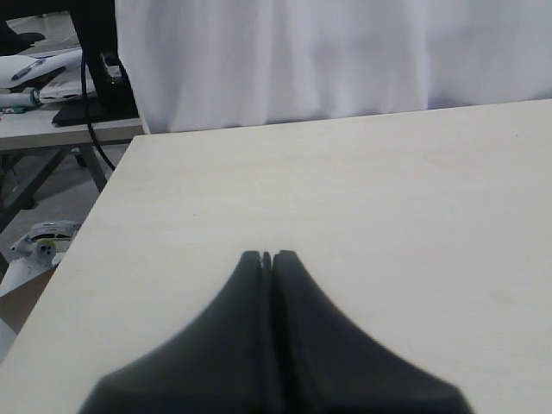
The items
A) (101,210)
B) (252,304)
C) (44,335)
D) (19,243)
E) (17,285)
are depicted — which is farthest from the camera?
(19,243)

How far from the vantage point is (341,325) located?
7.7cm

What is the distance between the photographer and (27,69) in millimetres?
958

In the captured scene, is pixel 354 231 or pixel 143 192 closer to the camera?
pixel 354 231

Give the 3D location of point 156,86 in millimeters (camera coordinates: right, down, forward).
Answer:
(-174, -149, 628)

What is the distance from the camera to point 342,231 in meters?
0.433

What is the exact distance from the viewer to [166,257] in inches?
16.65

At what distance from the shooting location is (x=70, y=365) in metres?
0.325

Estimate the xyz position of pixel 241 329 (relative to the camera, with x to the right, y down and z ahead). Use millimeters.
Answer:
(-6, 25, 74)

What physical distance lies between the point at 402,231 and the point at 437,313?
0.344ft

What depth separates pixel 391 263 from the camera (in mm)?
388

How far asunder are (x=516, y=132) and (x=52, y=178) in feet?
6.538

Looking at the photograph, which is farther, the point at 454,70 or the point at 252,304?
the point at 454,70

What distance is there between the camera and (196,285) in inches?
15.17

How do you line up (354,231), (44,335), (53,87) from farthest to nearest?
(53,87), (354,231), (44,335)

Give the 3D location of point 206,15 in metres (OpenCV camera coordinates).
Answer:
(-0.091, -0.230, 0.571)

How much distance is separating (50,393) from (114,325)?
6.5 centimetres

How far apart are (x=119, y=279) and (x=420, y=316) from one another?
0.269 m

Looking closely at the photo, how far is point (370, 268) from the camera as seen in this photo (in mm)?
385

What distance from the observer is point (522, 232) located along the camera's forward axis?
1.343 ft

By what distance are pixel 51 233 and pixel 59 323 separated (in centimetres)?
110.7

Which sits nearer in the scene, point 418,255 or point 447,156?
point 418,255

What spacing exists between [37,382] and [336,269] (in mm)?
251
